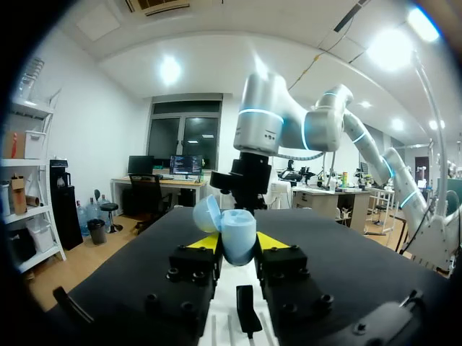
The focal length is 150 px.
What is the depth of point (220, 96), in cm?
274.9
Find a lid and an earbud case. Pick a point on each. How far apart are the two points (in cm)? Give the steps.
Lid: pixel (206, 214), depth ≈ 11.6 cm
Earbud case: pixel (237, 232), depth ≈ 11.0 cm
Offset in the image plane ≈ 2.8 cm
Depth offset = 11.6 - 11.0 = 0.6 cm
Total distance = sqrt(offset in the image plane^2 + depth offset^2) = sqrt(2.8^2 + 0.6^2) = 2.9 cm
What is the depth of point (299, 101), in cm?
267.1
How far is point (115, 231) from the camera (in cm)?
143.5
